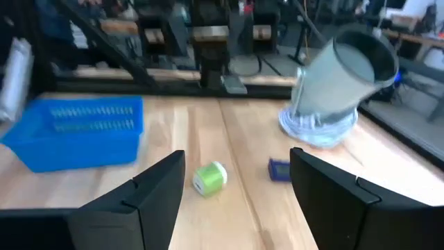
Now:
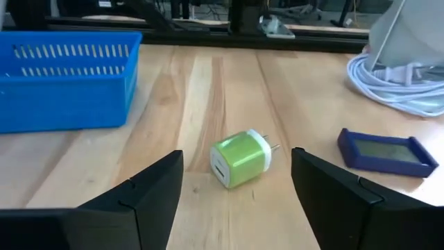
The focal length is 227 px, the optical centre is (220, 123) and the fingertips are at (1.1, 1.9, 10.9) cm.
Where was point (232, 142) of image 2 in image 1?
[205, 168]
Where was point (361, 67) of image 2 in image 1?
[287, 115]
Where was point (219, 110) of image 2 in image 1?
[195, 149]
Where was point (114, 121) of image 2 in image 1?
[128, 158]
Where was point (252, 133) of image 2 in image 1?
[216, 163]
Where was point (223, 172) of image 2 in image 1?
[200, 187]
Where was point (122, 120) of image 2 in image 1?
[133, 158]
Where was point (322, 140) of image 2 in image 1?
[260, 166]
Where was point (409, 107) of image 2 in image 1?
[313, 143]
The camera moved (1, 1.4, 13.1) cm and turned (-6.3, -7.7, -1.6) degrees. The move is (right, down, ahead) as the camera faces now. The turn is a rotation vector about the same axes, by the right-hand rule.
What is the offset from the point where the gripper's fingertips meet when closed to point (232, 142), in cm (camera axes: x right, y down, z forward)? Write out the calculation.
Match in image 1: (205, 168)
Lens distortion: small
Without the rotation = (205, 168) rotated by (6.3, 7.7, 1.6) degrees = (235, 142)
Parallax in x = 235 - 232 = 3 px, too small to triangulate
Depth by eye ≈ 15.8 cm
Right of the camera = (x - centre x) · depth / focal length = (232 - 220) · 15.8 / 227 = 0.8 cm
Down from the camera = (y - centre y) · depth / focal length = (142 - 123) · 15.8 / 227 = 1.3 cm
Offset = (right, down, depth) - fingertips = (0.8, 1.3, 15.8) - (1.1, 1.9, 10.9) = (-0.3, -0.6, 4.9) cm
Between the fingers? no
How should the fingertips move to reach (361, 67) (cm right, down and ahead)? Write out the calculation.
Match in image 1: (287, 115)
Lens distortion: small
Without the rotation = (287, 115) rotated by (6.3, 7.7, 1.6) degrees = (323, 91)
Parallax in x = 323 - 361 = -38 px
Pixels from centre = 323 - 220 = 103 px
Depth = (focal length · move right - pixels from centre · move ahead) / parallax = (227 · 1 - 103 · 13.1) / (-38) = (227 - 1349.3) / (-38) = -1122.3 / (-38) = 29.5 cm
Right of the camera ≈ 18.5 cm
Down from the camera ≈ -7.3 cm
Offset = (right, down, depth) - fingertips = (18.5, -7.3, 29.5) - (1.1, 1.9, 10.9) = (17.4, -9.2, 18.6) cm
Between the fingers? no
